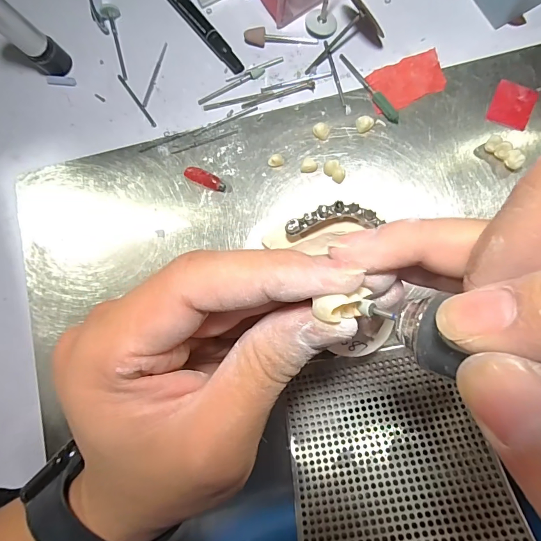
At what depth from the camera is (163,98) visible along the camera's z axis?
0.795ft

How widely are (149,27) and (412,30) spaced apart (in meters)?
0.167

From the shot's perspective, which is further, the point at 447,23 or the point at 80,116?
the point at 80,116

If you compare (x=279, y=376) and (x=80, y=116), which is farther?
(x=80, y=116)

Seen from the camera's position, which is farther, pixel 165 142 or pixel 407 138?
pixel 165 142

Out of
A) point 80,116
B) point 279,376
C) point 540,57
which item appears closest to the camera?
point 279,376

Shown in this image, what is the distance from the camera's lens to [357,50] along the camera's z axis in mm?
222

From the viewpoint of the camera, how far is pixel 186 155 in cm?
23.5

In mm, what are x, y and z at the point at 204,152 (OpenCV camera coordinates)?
(-40, -73, 233)

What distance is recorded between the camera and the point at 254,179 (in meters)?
0.226

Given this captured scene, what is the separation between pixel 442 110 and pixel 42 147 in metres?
0.255

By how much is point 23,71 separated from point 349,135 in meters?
0.224

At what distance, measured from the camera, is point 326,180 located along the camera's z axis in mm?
218

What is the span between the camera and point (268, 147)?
0.226m

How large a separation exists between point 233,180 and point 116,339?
142 millimetres

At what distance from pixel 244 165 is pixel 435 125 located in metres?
0.115

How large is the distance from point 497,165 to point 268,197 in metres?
0.131

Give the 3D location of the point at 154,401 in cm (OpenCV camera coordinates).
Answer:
(-3.6, 4.1, 12.0)

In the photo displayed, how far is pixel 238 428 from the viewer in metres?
0.115

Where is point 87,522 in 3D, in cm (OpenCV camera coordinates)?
(-6.7, 9.4, 14.5)

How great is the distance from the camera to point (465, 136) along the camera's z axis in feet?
0.679

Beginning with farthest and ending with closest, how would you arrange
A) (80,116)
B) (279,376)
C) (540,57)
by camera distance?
(80,116), (540,57), (279,376)

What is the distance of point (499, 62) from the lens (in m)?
0.206
